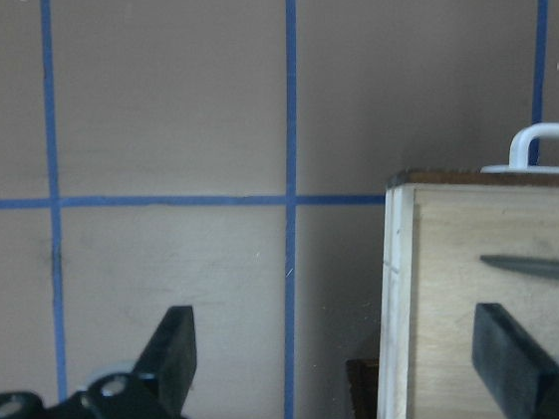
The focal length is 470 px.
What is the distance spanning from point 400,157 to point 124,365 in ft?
1.166

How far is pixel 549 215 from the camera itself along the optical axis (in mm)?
345

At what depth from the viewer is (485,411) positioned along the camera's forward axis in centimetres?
34.8

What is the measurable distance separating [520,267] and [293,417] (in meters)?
0.283

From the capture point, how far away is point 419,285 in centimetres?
35.1

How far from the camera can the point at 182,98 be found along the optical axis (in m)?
0.460

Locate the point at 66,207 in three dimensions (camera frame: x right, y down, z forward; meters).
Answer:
(-0.215, -0.002, 0.481)

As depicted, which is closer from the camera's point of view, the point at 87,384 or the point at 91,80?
the point at 91,80

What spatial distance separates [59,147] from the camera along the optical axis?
47.4cm

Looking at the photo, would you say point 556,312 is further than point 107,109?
No

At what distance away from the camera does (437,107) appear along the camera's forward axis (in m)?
0.446

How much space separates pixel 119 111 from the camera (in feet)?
1.529

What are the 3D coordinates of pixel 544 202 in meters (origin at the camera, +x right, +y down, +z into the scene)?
(0.192, -0.005, 0.329)

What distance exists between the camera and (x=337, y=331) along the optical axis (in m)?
0.479

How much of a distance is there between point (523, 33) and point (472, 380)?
323 mm

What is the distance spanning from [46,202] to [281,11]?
0.992 feet

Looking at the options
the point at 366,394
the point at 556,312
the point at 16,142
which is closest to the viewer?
the point at 556,312

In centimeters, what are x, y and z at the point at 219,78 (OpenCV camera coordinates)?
(-5.8, -12.9, 45.6)

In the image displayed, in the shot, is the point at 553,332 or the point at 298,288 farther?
the point at 298,288

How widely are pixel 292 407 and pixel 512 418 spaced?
1.348 feet

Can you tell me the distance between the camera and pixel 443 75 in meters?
0.442

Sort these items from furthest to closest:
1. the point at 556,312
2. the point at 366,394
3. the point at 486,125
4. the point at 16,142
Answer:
the point at 16,142 > the point at 486,125 > the point at 366,394 > the point at 556,312

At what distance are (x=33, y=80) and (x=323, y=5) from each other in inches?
11.59
